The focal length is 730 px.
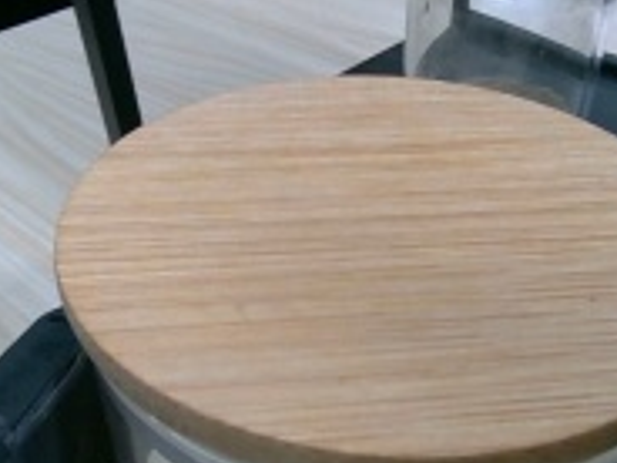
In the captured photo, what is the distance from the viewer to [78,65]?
391mm

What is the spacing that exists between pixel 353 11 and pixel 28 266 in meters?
0.259

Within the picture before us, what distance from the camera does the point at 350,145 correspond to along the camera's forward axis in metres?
0.076

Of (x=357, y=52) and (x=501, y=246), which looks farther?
(x=357, y=52)

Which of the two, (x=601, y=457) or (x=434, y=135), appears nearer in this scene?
(x=601, y=457)

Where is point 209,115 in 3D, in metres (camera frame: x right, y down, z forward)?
(-0.011, -0.012, 0.081)

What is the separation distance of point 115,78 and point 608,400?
0.723 feet

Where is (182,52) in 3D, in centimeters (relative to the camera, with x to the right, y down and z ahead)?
(-6.7, -9.6, 40.0)

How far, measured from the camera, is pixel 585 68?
0.213 m

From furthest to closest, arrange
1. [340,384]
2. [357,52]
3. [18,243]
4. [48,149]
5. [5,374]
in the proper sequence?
1. [357,52]
2. [48,149]
3. [18,243]
4. [5,374]
5. [340,384]

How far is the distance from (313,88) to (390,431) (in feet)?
0.166

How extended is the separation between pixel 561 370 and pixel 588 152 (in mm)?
33

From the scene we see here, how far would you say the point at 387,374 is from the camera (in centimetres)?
4.9

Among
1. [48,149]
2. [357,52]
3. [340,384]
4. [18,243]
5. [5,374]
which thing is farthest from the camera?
[357,52]

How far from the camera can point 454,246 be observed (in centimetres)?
6.1

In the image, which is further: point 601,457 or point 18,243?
point 18,243

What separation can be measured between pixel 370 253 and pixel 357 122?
0.024 meters

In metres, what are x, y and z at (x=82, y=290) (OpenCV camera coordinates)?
(-0.018, 0.005, 0.057)

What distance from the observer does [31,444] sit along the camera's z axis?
6.2 cm

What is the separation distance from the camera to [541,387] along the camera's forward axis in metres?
0.048

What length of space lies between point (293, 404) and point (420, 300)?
1.4 centimetres

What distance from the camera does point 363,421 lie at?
0.046 m

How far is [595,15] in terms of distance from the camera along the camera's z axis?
203mm
